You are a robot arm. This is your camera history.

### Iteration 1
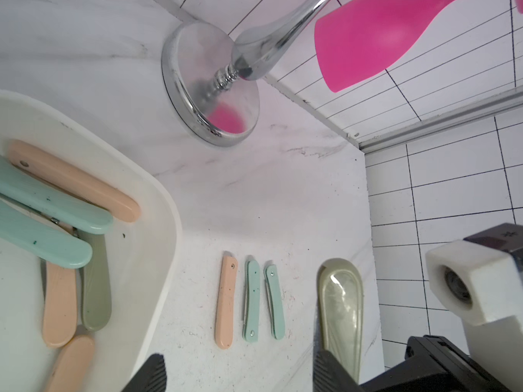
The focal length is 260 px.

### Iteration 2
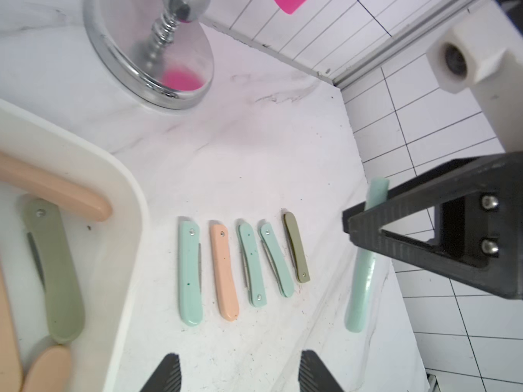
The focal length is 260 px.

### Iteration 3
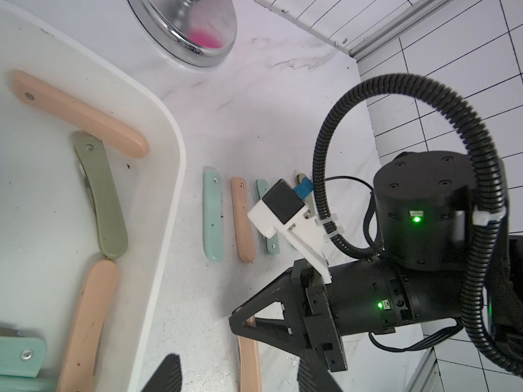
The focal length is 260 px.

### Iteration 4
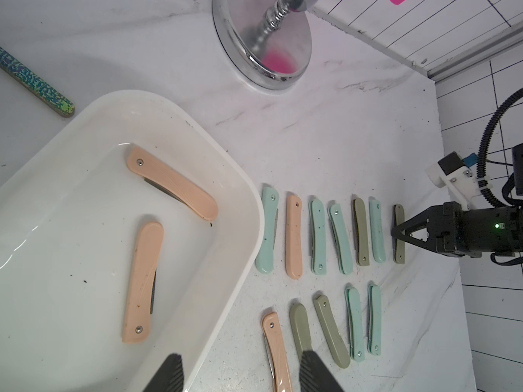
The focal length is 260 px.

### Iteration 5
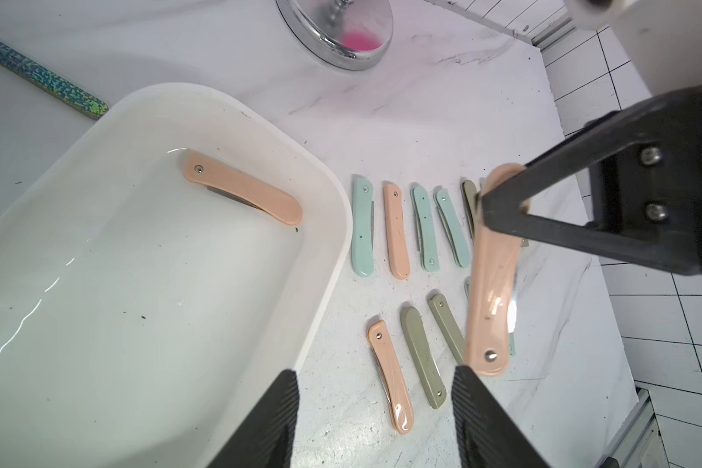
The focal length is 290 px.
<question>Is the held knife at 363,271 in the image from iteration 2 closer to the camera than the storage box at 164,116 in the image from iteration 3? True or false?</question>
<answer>True</answer>
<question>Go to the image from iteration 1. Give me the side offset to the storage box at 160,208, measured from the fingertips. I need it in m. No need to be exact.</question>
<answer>0.06 to the left</answer>
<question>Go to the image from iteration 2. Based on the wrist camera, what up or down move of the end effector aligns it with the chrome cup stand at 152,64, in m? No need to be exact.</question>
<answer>0.10 up</answer>
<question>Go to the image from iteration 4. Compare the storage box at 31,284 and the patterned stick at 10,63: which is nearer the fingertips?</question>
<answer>storage box</answer>
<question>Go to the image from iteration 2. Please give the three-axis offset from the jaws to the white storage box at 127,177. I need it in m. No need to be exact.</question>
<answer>0.07 to the left, 0.03 up, 0.11 forward</answer>
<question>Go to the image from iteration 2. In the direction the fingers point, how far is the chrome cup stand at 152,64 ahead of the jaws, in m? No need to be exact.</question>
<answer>0.25</answer>
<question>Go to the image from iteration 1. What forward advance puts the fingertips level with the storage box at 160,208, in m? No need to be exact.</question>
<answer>0.13</answer>
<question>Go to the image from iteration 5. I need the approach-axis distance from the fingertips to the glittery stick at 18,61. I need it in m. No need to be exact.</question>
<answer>0.15</answer>
